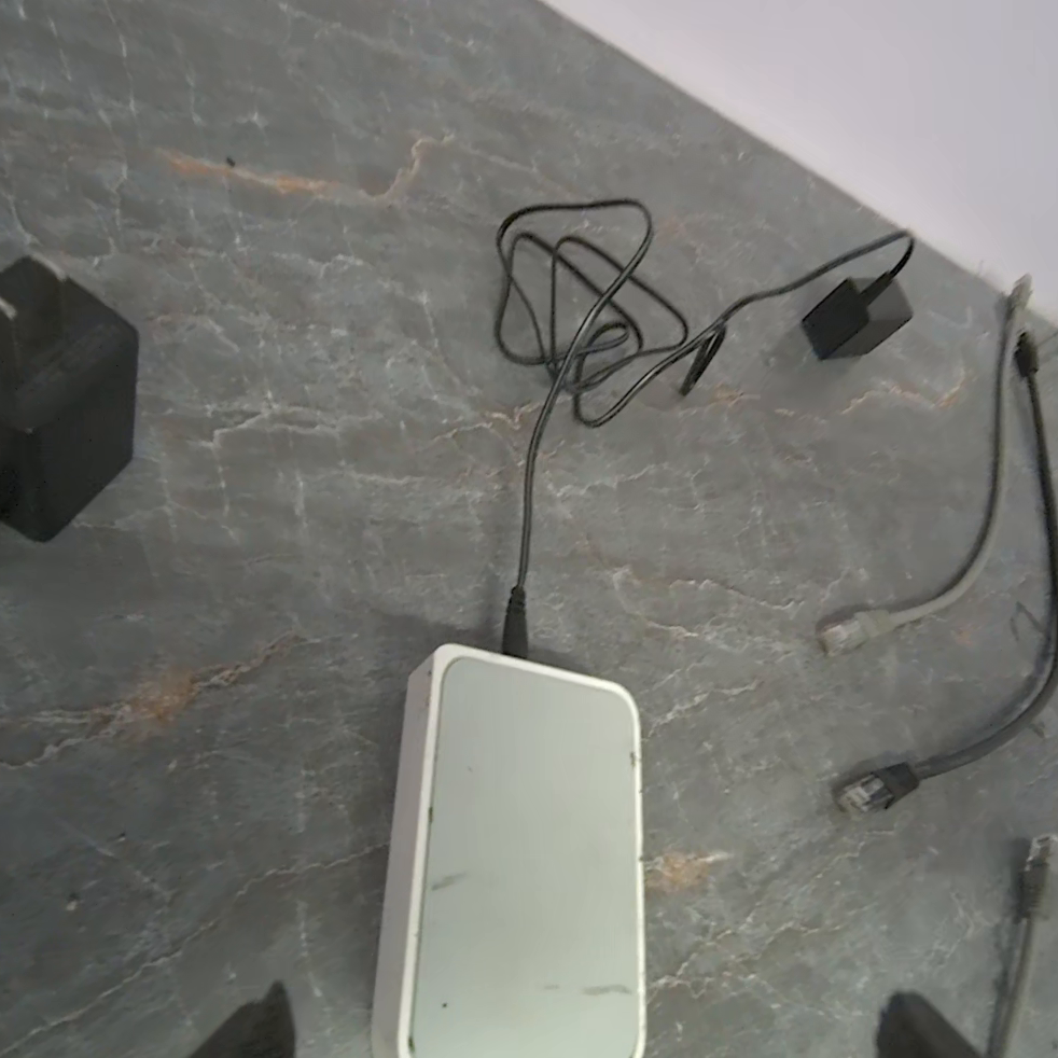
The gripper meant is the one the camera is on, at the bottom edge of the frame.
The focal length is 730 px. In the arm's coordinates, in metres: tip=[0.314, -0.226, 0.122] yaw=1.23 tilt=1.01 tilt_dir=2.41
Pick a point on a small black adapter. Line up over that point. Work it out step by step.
Small black adapter: pixel (25, 361)
Where the gripper would land: (324, 1028)
Error right in the image ≈ -0.089 m
Error up in the image ≈ 0.115 m
Image right, in the arm's axes = (cos(yaw), sin(yaw)) = (cos(1.23), sin(1.23)) = (0.334, 0.942)
Image up, in the arm's axes = (-sin(yaw), cos(yaw)) = (-0.942, 0.334)
Move = error right × image right + error up × image up = -0.089 × (0.334, 0.942) + 0.115 × (-0.942, 0.334) = (-0.138, -0.045) m
Target = tip + move = (0.314, -0.226) + (-0.138, -0.045) = (0.176, -0.271) m
Distance to move = √((-0.138)² + (-0.045)²) = 0.145 m
Lined up to begin with (within 0.02 m)? 0.145 ≥ 0.02, so no
